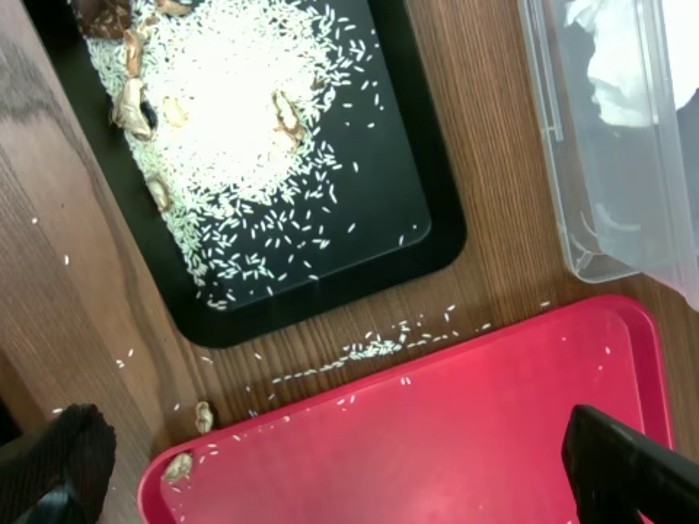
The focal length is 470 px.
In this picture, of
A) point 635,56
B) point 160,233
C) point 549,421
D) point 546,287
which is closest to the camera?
point 635,56

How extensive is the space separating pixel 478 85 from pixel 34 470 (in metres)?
0.312

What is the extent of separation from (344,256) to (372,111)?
0.097 meters

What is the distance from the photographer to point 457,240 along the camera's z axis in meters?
0.308

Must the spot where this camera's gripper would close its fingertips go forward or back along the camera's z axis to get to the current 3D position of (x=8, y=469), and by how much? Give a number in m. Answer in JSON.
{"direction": "back", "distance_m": 0.029}

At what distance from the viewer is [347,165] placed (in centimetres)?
31.0

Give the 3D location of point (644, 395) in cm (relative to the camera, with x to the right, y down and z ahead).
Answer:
(23.9, 10.8, 38.5)

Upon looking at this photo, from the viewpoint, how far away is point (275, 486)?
1.202 feet

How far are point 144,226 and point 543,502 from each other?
388 mm

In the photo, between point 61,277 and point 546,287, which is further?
point 546,287

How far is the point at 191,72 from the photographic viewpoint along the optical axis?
28.4cm

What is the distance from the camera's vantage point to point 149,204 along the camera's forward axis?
29.7 cm

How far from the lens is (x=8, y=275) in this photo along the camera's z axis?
0.989 ft

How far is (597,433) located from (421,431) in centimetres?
30.5

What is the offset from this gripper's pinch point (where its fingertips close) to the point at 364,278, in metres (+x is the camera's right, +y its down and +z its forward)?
(0.013, -0.023, 0.227)

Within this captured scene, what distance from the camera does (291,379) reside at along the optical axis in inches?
13.62

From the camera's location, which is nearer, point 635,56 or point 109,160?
point 635,56

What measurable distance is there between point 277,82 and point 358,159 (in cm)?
7.0

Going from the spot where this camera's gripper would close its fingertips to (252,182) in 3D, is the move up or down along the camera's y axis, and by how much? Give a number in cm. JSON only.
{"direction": "up", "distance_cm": 8.5}

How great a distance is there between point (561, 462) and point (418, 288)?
0.663ft

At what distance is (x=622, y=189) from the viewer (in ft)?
0.986

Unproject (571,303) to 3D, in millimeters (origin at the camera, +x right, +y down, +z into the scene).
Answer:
(168, 31, 359)

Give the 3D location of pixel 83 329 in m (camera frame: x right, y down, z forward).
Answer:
(-0.181, 0.046, 0.317)

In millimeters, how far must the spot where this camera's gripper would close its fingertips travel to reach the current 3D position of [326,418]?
275

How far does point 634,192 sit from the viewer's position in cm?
28.4

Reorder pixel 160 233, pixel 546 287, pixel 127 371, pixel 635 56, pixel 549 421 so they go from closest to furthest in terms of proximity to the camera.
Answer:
pixel 635 56 < pixel 160 233 < pixel 127 371 < pixel 546 287 < pixel 549 421

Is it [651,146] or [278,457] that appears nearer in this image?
[651,146]
